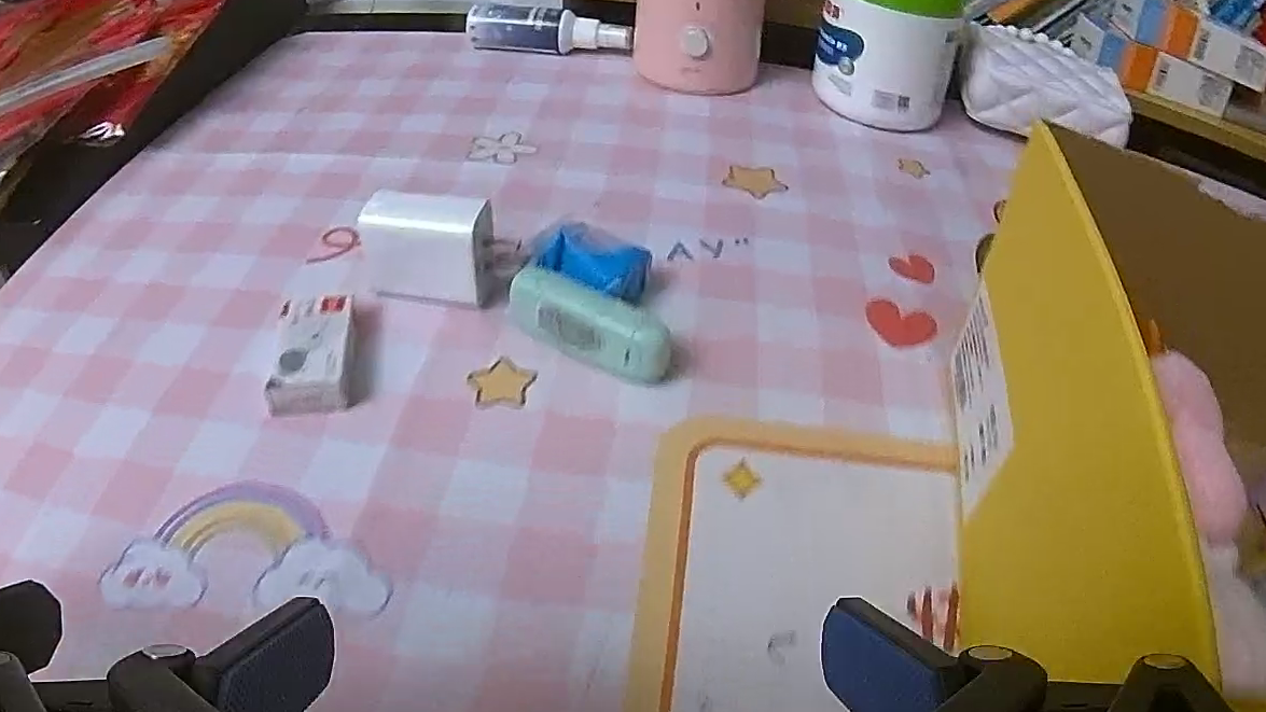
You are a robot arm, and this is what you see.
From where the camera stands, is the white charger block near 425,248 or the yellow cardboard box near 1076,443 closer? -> the yellow cardboard box
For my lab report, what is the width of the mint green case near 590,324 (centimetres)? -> roughly 2.8 cm
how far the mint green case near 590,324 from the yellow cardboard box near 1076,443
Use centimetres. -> roughly 18.0 cm
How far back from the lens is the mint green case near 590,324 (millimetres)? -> roughly 303 mm
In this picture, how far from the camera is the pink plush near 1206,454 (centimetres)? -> roughly 21.9 cm
